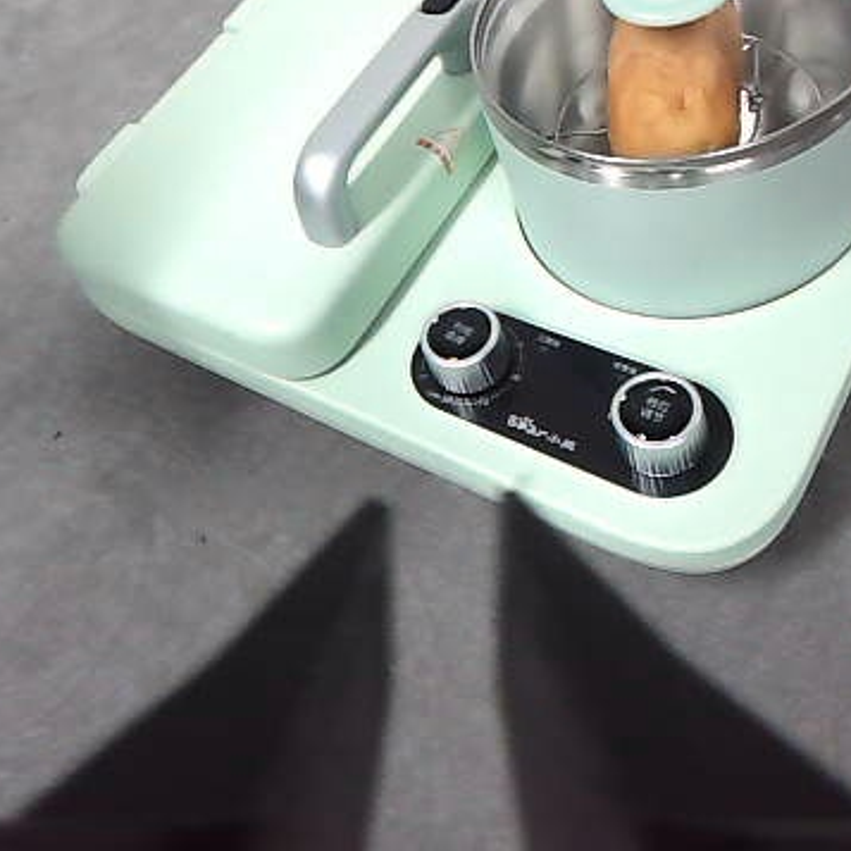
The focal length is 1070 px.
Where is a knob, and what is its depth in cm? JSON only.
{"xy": [463, 344], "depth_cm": 42.1}
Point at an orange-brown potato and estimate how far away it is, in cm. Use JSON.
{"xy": [675, 77], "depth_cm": 39.3}
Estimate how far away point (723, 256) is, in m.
0.395
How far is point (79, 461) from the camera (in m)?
0.530
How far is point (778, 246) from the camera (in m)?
0.396
